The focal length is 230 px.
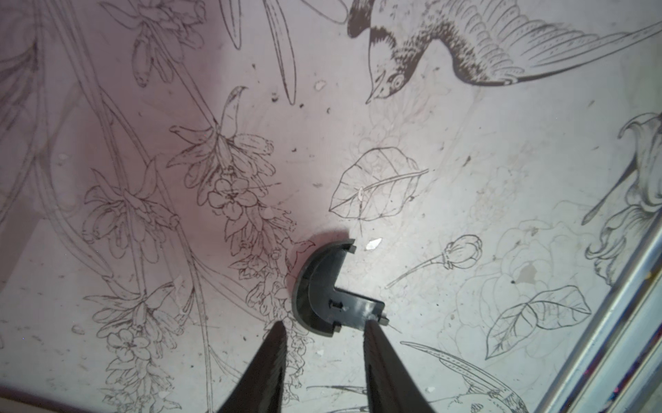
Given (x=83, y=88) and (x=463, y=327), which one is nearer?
(x=83, y=88)

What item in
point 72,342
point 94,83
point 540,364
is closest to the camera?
point 94,83

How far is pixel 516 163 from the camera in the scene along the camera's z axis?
0.115 m

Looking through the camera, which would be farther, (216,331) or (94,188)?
(216,331)

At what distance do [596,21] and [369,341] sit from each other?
160 mm

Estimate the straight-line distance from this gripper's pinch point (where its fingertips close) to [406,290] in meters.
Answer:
0.057

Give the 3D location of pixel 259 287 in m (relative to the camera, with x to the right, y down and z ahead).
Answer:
(-0.035, 0.043, 0.125)

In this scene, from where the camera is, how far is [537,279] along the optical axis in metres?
0.132

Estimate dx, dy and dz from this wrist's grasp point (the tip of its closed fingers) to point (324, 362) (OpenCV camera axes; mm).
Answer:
(-1, 39, 44)

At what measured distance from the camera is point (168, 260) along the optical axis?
0.118m

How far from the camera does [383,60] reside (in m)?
0.101

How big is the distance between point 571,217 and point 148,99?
214mm

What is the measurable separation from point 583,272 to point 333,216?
0.484 ft

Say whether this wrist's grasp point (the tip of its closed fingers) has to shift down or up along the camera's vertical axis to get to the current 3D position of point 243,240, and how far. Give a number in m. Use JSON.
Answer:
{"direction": "up", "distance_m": 0.033}

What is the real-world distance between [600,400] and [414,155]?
0.207 metres

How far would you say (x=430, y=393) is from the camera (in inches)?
5.89

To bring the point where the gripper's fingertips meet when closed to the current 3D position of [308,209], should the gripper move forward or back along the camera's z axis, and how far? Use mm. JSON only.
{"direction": "forward", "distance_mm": 20}

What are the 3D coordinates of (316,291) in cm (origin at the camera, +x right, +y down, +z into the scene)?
(-0.5, 4.4, 12.4)

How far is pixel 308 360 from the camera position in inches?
5.45

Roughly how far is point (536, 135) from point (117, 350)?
9.62 inches

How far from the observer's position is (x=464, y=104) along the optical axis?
0.351ft

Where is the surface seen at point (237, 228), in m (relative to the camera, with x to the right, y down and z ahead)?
(-0.044, 0.012, 0.116)

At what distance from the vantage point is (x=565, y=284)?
13.4 centimetres

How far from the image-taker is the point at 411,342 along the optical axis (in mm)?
139

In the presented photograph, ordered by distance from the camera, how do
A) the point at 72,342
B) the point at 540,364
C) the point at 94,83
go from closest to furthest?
the point at 94,83, the point at 72,342, the point at 540,364

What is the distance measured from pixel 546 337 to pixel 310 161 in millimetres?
175
